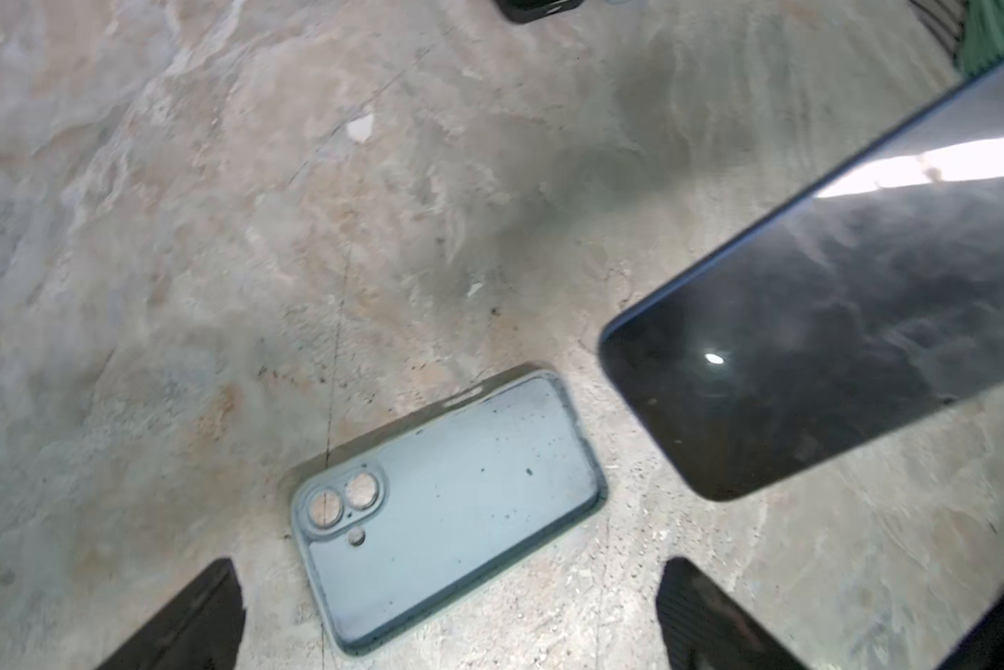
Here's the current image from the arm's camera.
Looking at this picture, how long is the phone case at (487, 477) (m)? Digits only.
0.150
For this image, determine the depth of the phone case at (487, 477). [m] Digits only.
0.240
